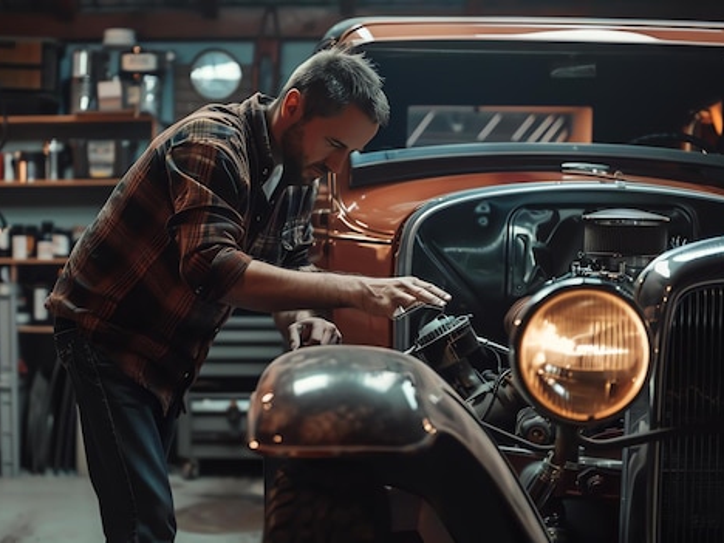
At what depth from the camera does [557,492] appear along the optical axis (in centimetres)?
177

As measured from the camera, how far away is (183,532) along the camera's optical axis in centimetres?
358

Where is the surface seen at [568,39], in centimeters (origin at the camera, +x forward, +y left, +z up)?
(258, -64, 72)

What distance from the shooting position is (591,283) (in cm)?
118

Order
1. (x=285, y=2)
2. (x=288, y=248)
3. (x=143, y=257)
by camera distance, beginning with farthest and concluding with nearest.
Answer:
(x=285, y=2), (x=288, y=248), (x=143, y=257)

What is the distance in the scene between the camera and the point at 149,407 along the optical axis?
1.77m

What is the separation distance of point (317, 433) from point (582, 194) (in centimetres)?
134

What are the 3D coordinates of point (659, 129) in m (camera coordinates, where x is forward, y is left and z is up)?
(3.13, -1.11, 0.53)

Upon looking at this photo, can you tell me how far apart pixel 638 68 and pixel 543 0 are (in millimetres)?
2806

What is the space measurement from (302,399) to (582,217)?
1.18m

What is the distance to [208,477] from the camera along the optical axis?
4566mm

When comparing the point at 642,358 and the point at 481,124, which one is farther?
the point at 481,124

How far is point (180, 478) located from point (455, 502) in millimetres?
3628

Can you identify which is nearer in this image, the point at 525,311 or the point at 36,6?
the point at 525,311

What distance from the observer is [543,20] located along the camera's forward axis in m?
2.60

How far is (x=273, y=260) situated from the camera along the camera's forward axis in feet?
6.64

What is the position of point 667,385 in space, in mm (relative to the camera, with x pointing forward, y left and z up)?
(1355, -493, -185)

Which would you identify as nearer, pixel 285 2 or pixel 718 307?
pixel 718 307

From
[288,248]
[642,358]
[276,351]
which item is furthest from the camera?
[276,351]

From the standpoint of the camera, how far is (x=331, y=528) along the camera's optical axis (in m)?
1.12

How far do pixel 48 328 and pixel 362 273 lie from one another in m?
3.08

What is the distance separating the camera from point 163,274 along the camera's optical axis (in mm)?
1744

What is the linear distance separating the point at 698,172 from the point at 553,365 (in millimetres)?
1623
